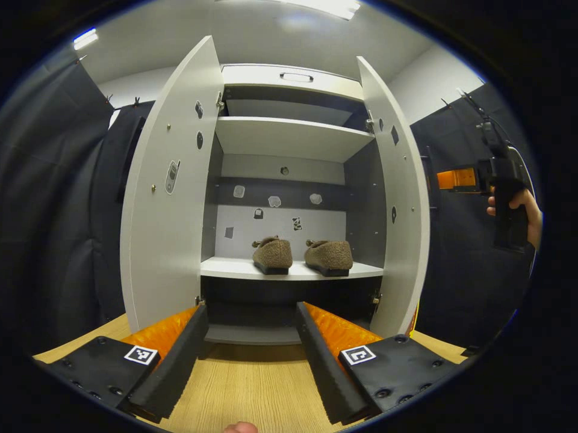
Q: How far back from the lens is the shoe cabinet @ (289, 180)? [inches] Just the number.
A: 29.2
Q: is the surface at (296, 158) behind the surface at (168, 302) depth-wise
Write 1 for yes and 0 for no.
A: 1
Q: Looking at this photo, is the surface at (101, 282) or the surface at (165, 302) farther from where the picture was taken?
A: surface at (101, 282)
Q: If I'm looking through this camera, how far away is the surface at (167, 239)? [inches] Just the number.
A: 9.3
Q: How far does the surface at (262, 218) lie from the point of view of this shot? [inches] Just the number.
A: 27.6
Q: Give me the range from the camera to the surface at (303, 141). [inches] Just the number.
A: 24.1
